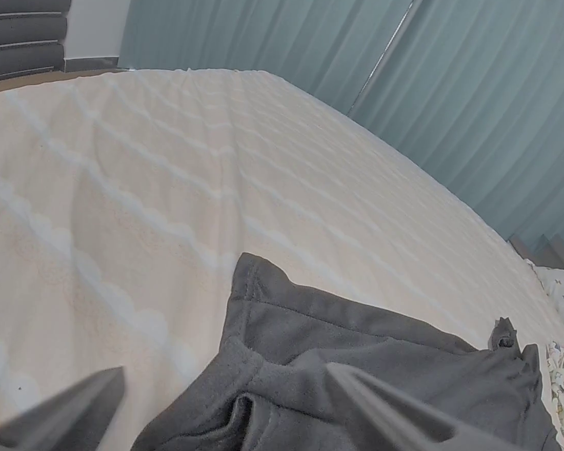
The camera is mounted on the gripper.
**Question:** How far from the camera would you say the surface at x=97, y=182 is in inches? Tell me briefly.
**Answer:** Estimated at 7.7 inches.

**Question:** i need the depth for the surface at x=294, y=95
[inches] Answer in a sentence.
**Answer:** It's 37.1 inches away.

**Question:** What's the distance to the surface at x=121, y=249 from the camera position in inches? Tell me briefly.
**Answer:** Somewhere near 6.4 inches.

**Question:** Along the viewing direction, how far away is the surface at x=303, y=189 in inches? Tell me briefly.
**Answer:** 14.6 inches from the camera.

